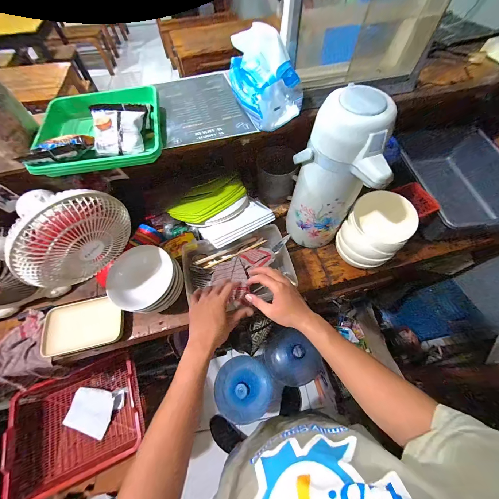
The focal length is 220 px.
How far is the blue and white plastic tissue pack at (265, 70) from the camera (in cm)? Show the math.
Endpoints: (240, 31), (284, 125)
Real span ~ 22.0 cm
Span in pixels = sqrt((284 - 240)**2 + (125 - 31)**2) = 104 px
Depth = focal length * real span / span in pixels = 220 * 22.0 / 104 = 46.5 cm
